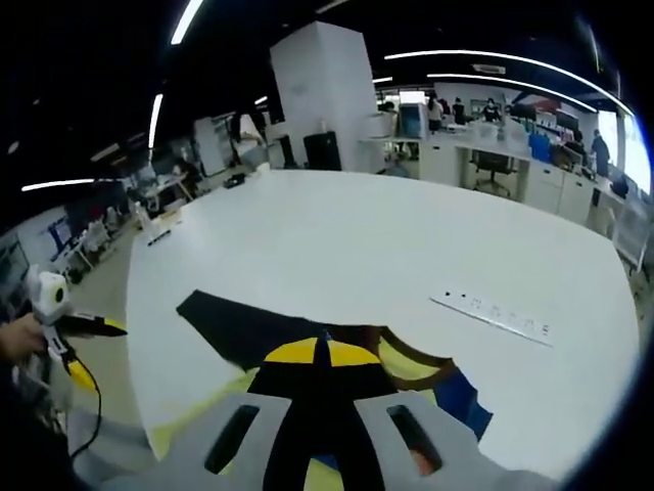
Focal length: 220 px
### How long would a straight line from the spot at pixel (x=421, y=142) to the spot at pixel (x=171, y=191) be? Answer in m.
5.148 m.

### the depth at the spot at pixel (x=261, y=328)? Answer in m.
0.368 m.

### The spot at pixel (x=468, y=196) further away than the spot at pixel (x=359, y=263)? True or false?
True.

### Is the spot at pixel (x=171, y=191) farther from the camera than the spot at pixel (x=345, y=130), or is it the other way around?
The spot at pixel (x=171, y=191).

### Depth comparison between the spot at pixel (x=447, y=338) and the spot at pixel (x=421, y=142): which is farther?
The spot at pixel (x=421, y=142).

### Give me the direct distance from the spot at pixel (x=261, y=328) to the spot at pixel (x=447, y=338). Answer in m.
0.322 m.

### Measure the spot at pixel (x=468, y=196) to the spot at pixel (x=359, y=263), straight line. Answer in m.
0.535 m.

